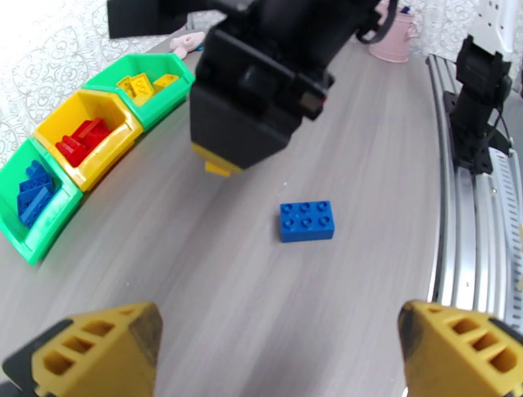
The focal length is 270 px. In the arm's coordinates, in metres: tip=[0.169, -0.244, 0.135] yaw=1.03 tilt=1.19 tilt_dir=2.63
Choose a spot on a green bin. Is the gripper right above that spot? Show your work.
Green bin: pixel (155, 65)
Where the gripper would land: (286, 354)
Error right in the picture ≈ -0.205 m
Error up in the picture ≈ 0.395 m
Picture right, in the arm's axes = (cos(yaw), sin(yaw)) = (cos(1.03), sin(1.03)) = (0.515, 0.857)
Picture up, in the arm's axes = (-sin(yaw), cos(yaw)) = (-0.857, 0.515)
Move = error right · picture right + error up · picture up = -0.205 · (0.515, 0.857) + 0.395 · (-0.857, 0.515) = (-0.444, 0.028) m
New position = tip + move = (0.169, -0.244) + (-0.444, 0.028) = (-0.275, -0.216) m
Distance to move = √((-0.444)² + 0.028²) = 0.445 m
Lined up (within 0.02 m)? 0.445 ≥ 0.02, so no
